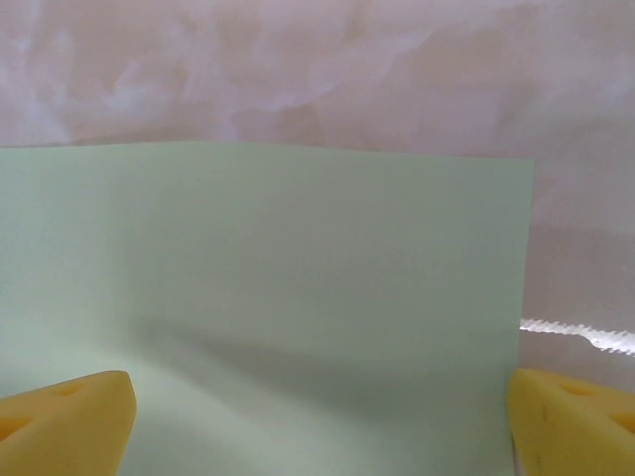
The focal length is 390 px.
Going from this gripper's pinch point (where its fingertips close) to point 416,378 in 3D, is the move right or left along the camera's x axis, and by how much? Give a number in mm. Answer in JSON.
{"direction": "right", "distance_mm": 24}

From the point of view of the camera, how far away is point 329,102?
101mm

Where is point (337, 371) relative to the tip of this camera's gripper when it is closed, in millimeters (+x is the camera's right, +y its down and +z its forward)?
(5, -2, 7)

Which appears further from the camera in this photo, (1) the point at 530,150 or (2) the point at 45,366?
(2) the point at 45,366

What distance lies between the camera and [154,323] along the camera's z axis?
0.362 ft

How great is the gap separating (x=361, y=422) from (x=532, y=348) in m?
0.046

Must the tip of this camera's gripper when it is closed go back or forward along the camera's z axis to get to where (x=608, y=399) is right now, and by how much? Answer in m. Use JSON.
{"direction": "back", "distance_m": 0.020}

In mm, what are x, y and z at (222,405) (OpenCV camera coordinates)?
(-26, 45, 107)

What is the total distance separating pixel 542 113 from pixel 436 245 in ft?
0.130

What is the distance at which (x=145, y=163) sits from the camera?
0.111m

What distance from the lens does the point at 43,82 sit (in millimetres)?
118

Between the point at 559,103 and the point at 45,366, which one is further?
the point at 45,366

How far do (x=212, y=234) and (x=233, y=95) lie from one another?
38 millimetres

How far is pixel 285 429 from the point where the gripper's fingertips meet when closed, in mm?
20

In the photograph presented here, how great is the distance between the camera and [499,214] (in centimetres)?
9.3

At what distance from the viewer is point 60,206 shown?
11.6cm

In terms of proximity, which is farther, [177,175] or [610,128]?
[177,175]

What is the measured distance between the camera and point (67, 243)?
11.5cm

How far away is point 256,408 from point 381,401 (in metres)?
0.034

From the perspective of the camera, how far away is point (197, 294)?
10.8cm

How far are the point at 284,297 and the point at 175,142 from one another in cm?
5.3

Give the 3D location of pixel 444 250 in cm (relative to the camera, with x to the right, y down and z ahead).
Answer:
(3.1, 0.2, 9.6)

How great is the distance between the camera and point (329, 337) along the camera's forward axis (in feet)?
0.332

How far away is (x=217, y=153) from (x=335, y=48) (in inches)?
1.64

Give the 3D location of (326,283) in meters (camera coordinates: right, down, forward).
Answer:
(0.002, 0.011, 0.101)
